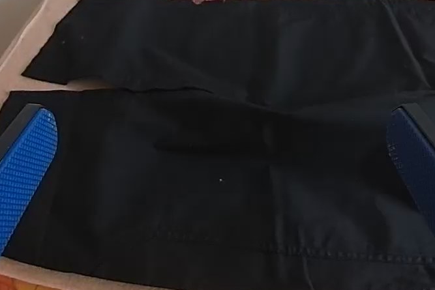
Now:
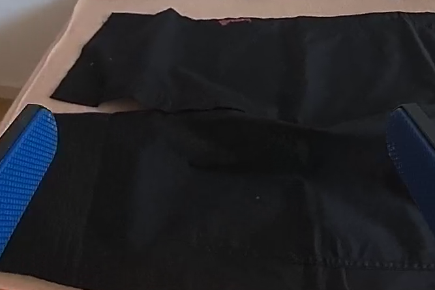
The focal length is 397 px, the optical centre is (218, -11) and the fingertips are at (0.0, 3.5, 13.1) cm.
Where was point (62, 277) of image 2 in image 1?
[26, 256]
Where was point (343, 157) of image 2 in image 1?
[310, 143]
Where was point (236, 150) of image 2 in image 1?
[202, 132]
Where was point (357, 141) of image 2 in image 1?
[324, 127]
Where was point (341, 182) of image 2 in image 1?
[309, 169]
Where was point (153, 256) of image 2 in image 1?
[115, 237]
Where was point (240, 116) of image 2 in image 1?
[208, 98]
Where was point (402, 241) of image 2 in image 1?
[368, 232]
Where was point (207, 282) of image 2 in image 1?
[166, 265]
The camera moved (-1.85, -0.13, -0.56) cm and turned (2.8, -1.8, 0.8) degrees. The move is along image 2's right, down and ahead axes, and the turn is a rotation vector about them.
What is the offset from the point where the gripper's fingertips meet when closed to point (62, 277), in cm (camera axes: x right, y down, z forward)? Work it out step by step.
Match in image 1: (26, 256)
Lens distortion: too large to triangulate
Depth ≈ 22.4 cm
Right of the camera ≈ -11.8 cm
Down from the camera ≈ 21.8 cm
Offset = (right, down, depth) − fingertips = (-11.8, 21.8, 22.4) − (0.0, 3.5, 13.1) = (-11.8, 18.3, 9.3) cm
Between the fingers? no
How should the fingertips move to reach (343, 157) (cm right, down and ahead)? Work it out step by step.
Match in image 1: (310, 143)
Lens distortion: too large to triangulate
Depth ≈ 30.0 cm
Right of the camera ≈ 10.5 cm
Down from the camera ≈ 14.1 cm
Offset = (right, down, depth) − fingertips = (10.5, 14.1, 30.0) − (0.0, 3.5, 13.1) = (10.5, 10.6, 16.9) cm
Between the fingers? no
